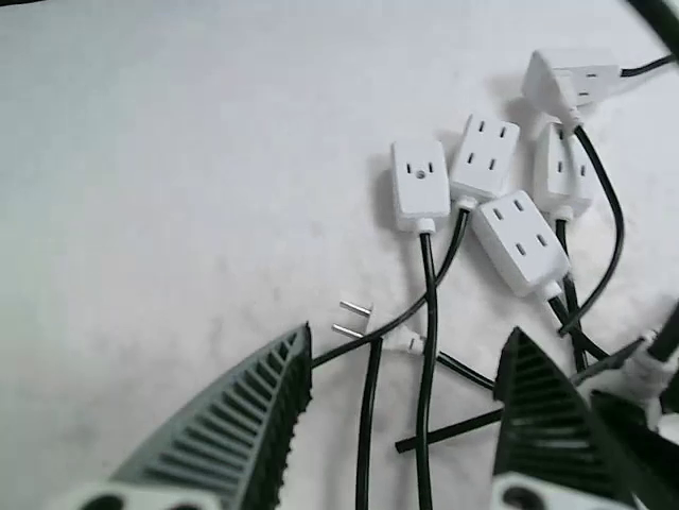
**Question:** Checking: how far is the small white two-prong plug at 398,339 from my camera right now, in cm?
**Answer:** Somewhere near 21.8 cm.

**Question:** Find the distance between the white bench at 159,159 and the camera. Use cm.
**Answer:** It's about 25.8 cm away.

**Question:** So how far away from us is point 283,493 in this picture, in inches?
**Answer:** It's 7.7 in away.

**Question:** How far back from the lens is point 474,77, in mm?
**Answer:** Its depth is about 270 mm.

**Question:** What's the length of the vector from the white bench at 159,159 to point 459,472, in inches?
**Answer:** I get 8.2 in.

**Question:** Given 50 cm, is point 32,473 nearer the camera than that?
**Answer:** yes

